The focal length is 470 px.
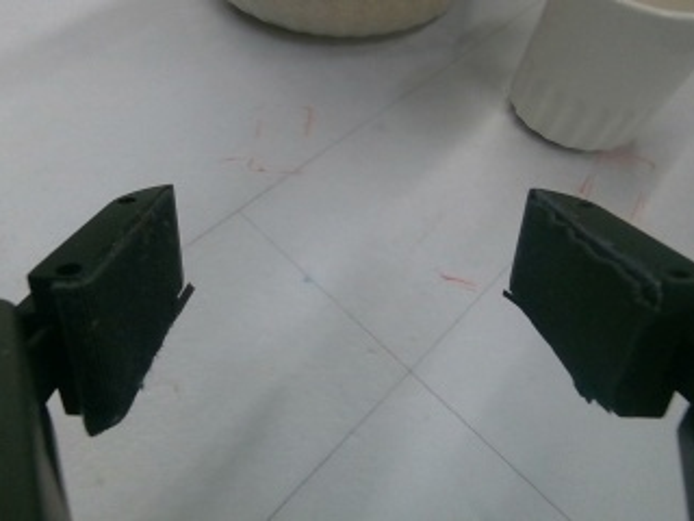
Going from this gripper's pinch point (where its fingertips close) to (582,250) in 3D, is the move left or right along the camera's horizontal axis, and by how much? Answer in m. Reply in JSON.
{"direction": "right", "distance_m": 0.045}

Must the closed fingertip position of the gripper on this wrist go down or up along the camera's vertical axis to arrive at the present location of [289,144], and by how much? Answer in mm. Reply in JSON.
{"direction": "up", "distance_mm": 48}

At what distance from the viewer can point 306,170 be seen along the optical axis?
206 mm

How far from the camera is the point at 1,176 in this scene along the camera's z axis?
0.188 metres

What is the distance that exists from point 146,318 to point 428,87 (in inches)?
7.81

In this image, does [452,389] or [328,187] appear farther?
[328,187]

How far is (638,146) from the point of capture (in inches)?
9.06

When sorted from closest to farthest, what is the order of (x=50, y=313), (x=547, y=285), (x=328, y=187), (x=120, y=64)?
1. (x=50, y=313)
2. (x=547, y=285)
3. (x=328, y=187)
4. (x=120, y=64)

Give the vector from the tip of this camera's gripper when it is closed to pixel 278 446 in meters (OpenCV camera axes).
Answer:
(-0.019, 0.062, 0.037)

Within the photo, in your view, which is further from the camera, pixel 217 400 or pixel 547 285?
pixel 217 400

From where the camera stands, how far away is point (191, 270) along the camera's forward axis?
17.5 cm

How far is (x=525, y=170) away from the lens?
0.218 metres

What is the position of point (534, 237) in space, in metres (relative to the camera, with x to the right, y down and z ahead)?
(0.039, -0.005, 0.102)

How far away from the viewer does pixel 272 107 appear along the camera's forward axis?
0.738 ft

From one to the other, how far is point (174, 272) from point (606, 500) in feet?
0.469

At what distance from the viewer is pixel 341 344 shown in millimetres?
165

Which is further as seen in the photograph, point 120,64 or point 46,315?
point 120,64

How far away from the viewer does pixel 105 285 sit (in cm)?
7.3

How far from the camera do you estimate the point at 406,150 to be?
0.217 metres

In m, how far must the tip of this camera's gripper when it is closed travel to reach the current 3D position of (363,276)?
0.074

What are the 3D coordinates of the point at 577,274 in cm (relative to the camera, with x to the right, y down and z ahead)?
(4.3, 0.3, 9.0)

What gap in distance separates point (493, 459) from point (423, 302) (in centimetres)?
5.7

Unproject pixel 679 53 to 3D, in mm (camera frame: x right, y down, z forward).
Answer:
(118, -74, 175)

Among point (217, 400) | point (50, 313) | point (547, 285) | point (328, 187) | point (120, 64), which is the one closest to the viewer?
point (50, 313)

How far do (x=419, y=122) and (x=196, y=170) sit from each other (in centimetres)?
10.7

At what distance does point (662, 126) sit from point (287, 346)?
21.2 centimetres
